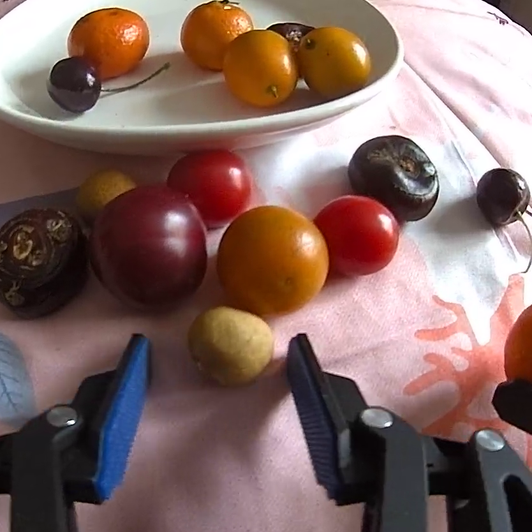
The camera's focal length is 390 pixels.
Query: Measured lengthwise in real life, which is shorter, the plum or the small tan longan?
1) the plum
2) the small tan longan
Result: 2
Query: which way does the plum move in the image to get to the small tan longan, up or down?
1) down
2) up
Result: 1
Query: The plum doesn't move. Which way, right or left, does the small tan longan need to travel in the image to reach it?
1) left
2) right
Result: 1
